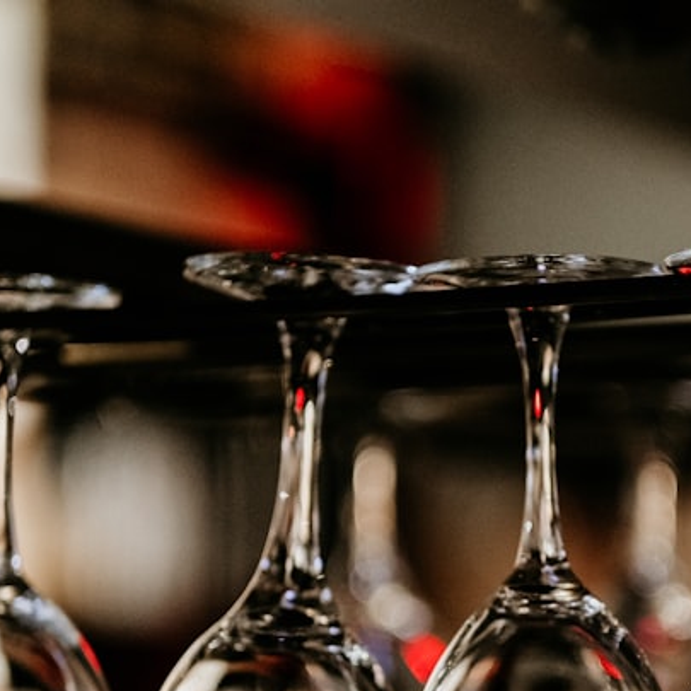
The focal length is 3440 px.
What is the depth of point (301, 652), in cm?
94.8
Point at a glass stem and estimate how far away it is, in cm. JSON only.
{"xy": [299, 463], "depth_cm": 95.9}
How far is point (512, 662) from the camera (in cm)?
92.1
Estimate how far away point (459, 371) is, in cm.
116.8
